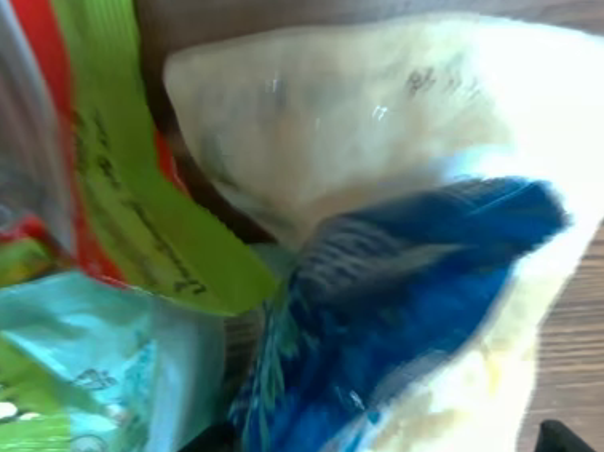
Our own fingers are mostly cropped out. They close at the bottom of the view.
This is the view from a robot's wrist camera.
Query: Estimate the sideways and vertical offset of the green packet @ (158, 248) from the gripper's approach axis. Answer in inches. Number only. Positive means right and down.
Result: [-1.8, -1.1]
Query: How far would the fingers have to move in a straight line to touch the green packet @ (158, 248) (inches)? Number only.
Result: 2.3
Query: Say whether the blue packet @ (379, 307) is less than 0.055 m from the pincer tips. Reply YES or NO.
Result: YES.
